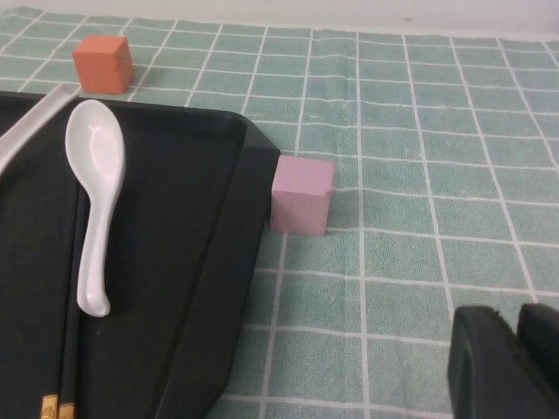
What distance separates point (194, 316) from the camera?
24.7 cm
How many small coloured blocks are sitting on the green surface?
There are two small blocks on the green surface.
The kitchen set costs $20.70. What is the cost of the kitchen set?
The kitchen set costs $20.70.
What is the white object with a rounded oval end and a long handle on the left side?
A white spoon
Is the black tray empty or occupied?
Occupied
